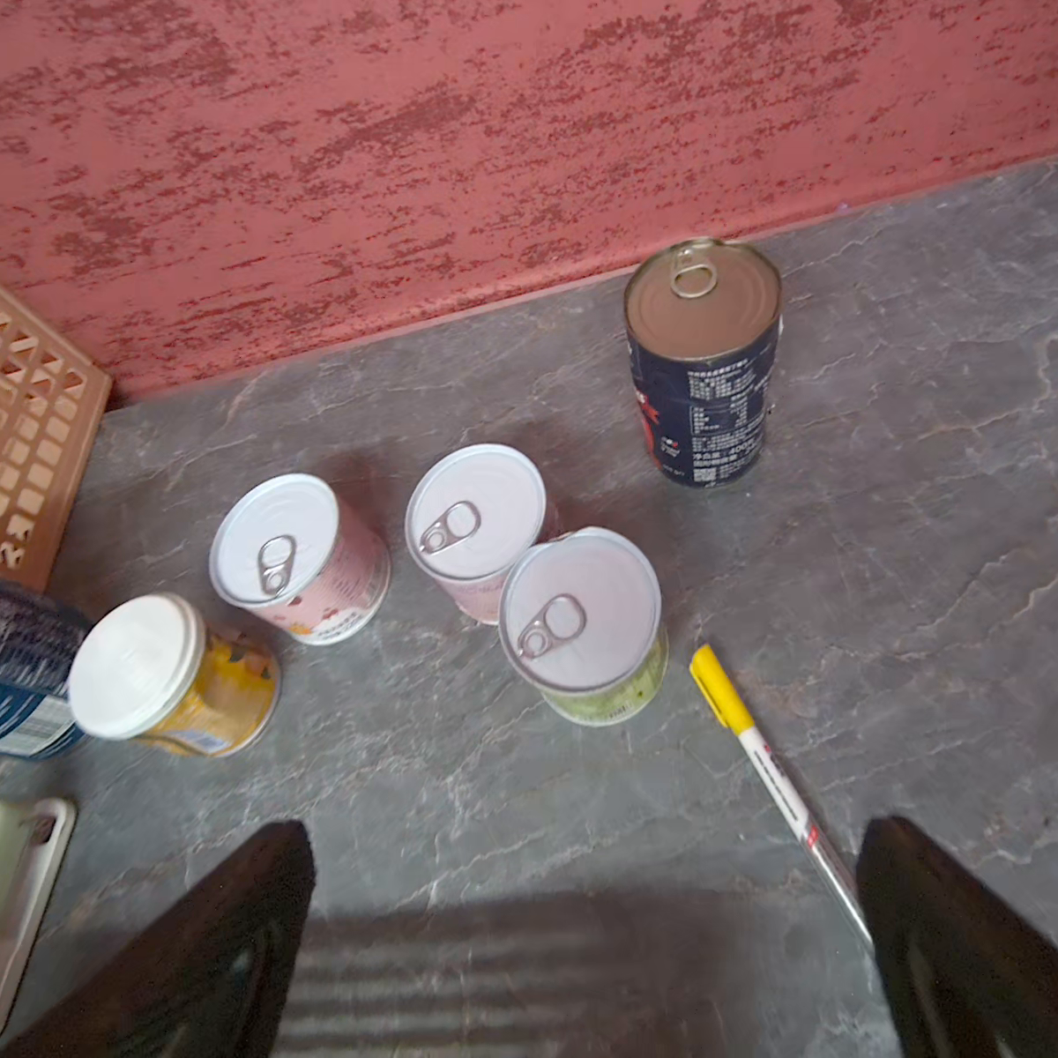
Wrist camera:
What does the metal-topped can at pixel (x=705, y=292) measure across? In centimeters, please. 6.7
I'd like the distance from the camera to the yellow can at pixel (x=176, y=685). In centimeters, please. 28.2
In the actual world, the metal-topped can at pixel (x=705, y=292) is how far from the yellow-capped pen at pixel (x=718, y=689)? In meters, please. 0.178
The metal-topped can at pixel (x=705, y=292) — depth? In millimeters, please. 282
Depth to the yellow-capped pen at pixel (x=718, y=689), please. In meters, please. 0.291
